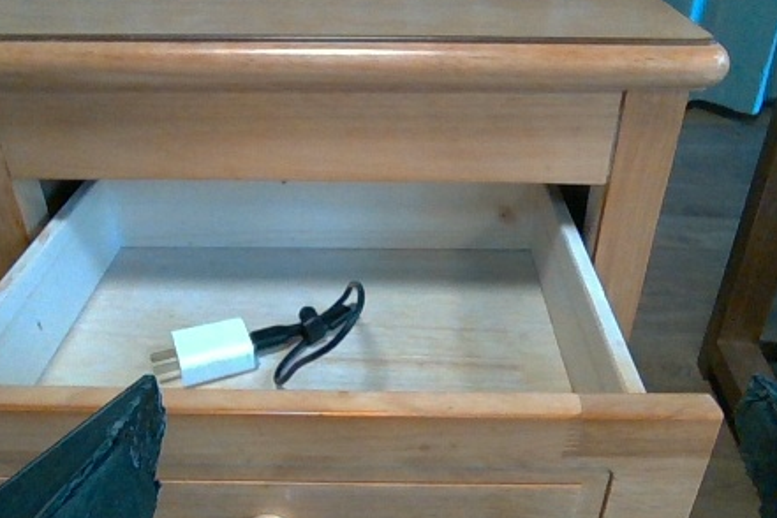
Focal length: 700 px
Q: In the direction the gripper is pointing, how far off is the drawer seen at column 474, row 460?
Options: 12.4 centimeters | 21.9 centimeters
A: 12.4 centimeters
Q: left/right distance from the fingertips to the drawer
Options: right: 3.0 centimeters | left: 3.0 centimeters
A: right: 3.0 centimeters
Q: Tell me whether the hand should shift up or down, as the wrist camera sees it, to point at the drawer.
Options: down | up
A: down
